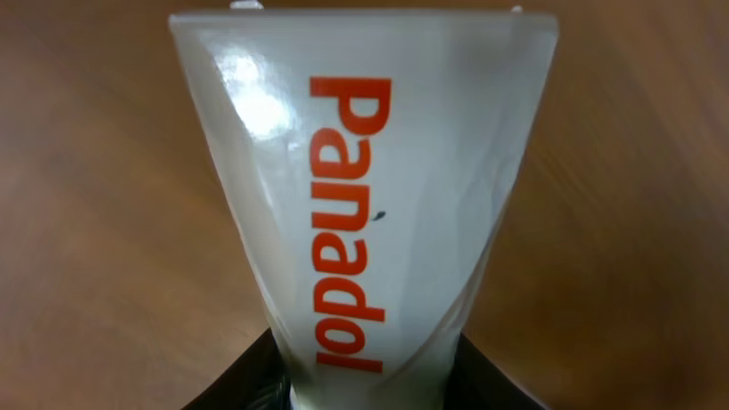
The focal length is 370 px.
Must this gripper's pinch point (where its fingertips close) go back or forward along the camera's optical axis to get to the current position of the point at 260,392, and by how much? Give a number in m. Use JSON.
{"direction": "back", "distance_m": 0.029}

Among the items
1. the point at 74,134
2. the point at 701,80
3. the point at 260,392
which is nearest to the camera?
the point at 260,392

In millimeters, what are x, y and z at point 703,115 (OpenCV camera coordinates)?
(299, -80, 324)

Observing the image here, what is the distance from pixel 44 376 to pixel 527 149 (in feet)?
1.19

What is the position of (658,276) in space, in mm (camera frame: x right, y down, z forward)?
(278, 67, 348)

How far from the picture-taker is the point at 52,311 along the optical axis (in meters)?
0.22

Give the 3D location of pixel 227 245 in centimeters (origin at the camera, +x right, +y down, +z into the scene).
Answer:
(-9.1, 2.6, 24.2)

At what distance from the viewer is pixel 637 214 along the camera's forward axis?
12.87 inches

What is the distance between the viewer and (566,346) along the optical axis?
0.33 metres

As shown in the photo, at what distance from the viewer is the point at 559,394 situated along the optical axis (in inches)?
13.54

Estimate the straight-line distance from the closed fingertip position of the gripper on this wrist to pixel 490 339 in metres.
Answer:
0.25

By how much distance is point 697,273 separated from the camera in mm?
360

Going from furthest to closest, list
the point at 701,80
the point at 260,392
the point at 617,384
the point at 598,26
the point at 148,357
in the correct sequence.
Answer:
the point at 617,384
the point at 701,80
the point at 598,26
the point at 148,357
the point at 260,392

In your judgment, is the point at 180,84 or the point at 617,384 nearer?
the point at 180,84

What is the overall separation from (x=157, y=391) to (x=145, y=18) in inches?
9.30

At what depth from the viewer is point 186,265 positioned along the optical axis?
238 millimetres

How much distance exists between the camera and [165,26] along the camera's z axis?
0.688 feet

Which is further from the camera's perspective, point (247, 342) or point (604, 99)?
point (604, 99)

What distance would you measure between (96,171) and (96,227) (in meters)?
0.03

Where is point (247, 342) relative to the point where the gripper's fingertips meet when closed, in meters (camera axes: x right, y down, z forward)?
(-0.082, 0.062, 0.163)

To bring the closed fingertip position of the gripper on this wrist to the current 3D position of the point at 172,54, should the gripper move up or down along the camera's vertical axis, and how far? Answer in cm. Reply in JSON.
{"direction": "up", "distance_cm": 12.2}

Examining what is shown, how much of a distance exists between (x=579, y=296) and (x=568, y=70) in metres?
0.19

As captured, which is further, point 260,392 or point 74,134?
point 74,134

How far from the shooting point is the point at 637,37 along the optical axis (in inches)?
11.49

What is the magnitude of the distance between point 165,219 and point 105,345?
0.09 m

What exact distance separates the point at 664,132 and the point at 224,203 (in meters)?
0.36

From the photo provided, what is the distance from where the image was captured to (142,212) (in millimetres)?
225
